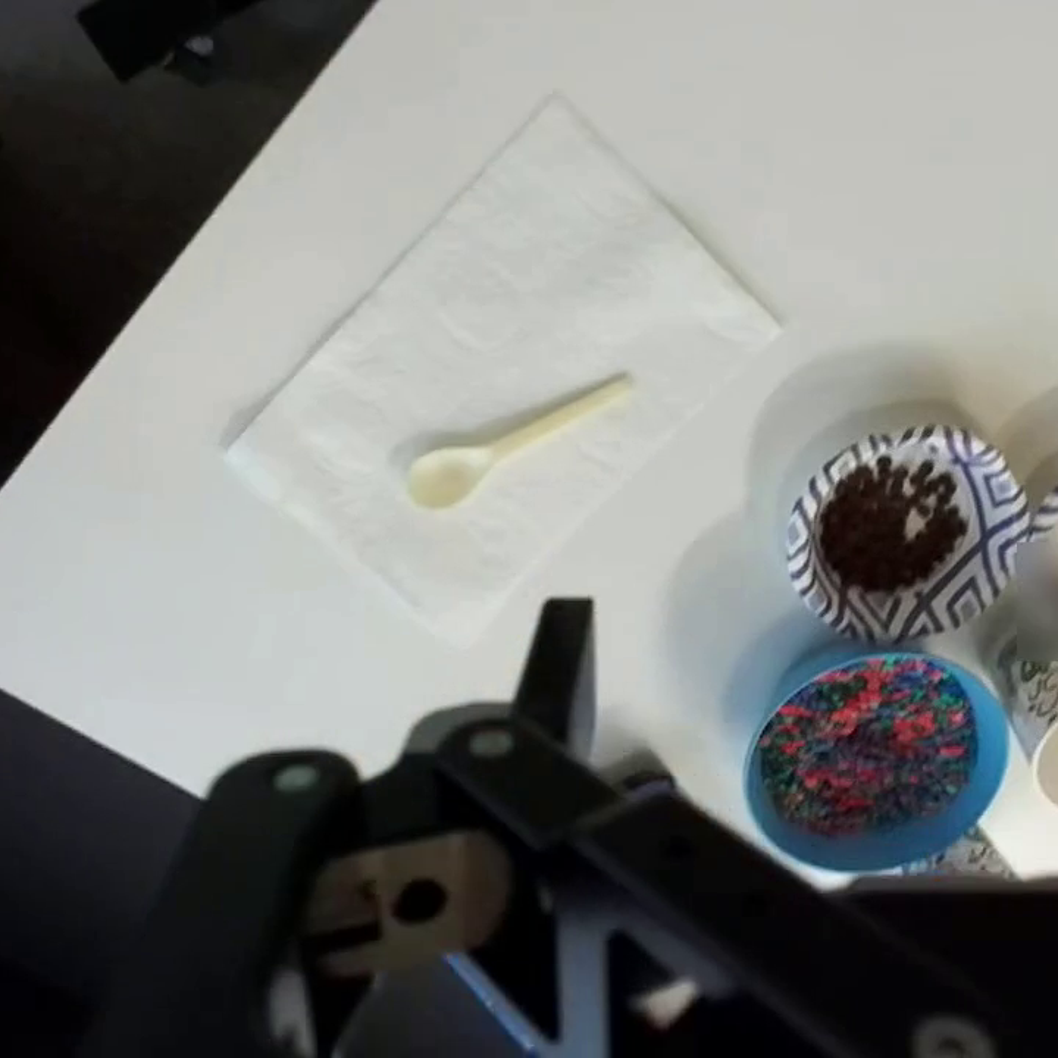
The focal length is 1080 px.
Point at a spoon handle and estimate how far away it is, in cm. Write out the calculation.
Pixel: (607, 394)
Edge pixels: (492, 450), (633, 380)
Apparent span = √((633 - 492)² + (450 - 380)²) = 157 px
Actual span ≈ 9.3 cm
Depth = focal length × actual span / apparent span = 1080 × 9.3 / 157 = 64.0 cm
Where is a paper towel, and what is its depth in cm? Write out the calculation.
Pixel: (556, 288)
Edge pixels: (332, 549), (669, 212)
Apparent span = √((669 - 332)² + (549 - 212)²) = 477 px
Actual span ≈ 28.1 cm
Depth = focal length × actual span / apparent span = 1080 × 28.1 / 477 = 63.6 cm
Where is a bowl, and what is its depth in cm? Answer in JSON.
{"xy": [914, 612], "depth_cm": 68.0}
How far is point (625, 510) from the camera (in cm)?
66.4
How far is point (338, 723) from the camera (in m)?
0.708
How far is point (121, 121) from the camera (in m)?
1.228
